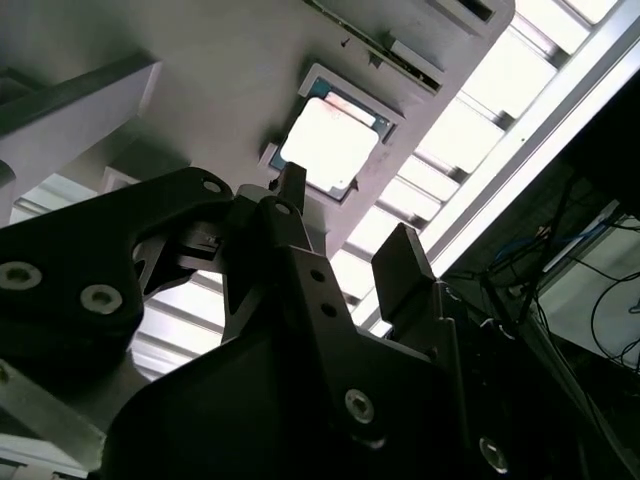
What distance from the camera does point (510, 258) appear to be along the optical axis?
3.914 ft

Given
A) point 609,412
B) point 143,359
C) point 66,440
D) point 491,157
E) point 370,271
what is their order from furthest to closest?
point 609,412, point 143,359, point 370,271, point 491,157, point 66,440

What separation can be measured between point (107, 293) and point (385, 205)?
0.207m

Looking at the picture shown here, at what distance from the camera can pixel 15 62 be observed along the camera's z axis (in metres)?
0.204

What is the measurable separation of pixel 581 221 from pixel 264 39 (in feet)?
4.250

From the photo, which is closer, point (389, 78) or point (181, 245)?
point (181, 245)

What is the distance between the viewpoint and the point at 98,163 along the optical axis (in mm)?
235

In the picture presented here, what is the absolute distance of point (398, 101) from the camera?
213 millimetres

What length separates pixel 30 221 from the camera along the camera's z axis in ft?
0.246

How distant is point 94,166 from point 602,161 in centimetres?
124.3

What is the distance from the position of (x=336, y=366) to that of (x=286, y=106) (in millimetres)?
174

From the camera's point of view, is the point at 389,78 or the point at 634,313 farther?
the point at 634,313

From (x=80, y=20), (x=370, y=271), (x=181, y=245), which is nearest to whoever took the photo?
(x=181, y=245)

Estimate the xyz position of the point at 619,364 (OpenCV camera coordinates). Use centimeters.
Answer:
(108.2, 45.9, 140.8)

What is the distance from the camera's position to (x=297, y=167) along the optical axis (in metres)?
0.146

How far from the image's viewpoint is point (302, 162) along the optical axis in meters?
0.218

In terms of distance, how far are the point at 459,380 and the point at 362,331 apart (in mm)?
22

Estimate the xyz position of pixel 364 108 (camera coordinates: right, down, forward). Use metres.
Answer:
(0.024, -0.067, 0.205)

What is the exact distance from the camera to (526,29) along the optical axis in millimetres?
201

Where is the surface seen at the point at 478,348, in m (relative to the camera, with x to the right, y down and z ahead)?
(0.040, 0.028, 0.098)

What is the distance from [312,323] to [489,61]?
0.195 meters

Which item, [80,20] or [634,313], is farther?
[634,313]

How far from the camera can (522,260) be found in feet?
3.963
